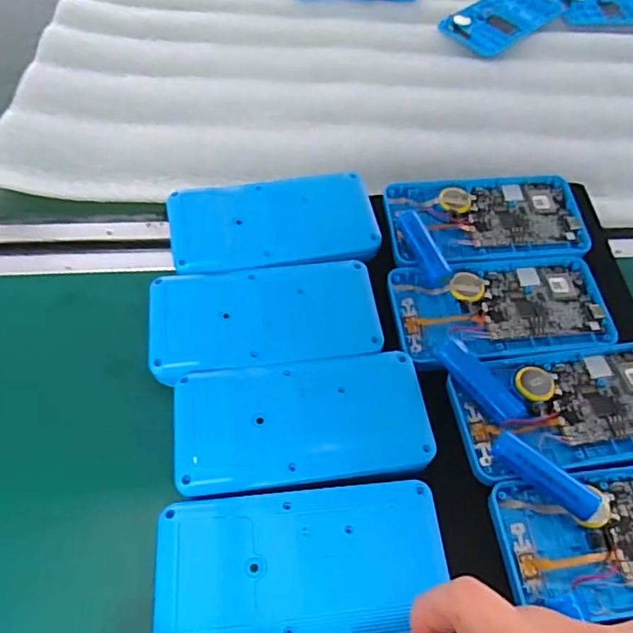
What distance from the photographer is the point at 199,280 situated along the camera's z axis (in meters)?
0.31

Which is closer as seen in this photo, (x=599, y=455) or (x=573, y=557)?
(x=573, y=557)

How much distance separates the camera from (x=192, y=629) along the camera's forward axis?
217mm

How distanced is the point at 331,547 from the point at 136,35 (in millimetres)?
431

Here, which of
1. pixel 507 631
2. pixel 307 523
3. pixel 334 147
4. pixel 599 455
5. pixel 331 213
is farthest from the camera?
pixel 334 147

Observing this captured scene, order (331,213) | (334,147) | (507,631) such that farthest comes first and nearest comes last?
1. (334,147)
2. (331,213)
3. (507,631)

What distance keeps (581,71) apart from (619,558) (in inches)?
15.51

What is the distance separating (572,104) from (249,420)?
1.214 ft

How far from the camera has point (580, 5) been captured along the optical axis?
525 millimetres

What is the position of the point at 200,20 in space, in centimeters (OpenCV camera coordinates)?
(-9.8, -25.1, 49.2)

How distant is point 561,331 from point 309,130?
0.745ft

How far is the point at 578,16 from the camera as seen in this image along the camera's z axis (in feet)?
1.69

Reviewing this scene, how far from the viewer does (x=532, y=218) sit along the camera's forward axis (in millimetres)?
353

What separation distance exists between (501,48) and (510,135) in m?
0.10

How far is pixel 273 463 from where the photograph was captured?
0.26 meters

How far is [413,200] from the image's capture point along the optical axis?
1.185 feet

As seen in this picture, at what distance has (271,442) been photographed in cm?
26.5

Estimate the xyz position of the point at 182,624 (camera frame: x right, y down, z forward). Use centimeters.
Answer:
(-5.2, 12.0, 21.7)

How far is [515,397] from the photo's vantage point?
283mm

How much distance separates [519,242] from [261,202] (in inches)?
6.26

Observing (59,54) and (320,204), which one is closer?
(320,204)

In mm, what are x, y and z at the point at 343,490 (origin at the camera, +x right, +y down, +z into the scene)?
(12, 79, 253)

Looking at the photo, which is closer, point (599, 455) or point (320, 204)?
point (599, 455)
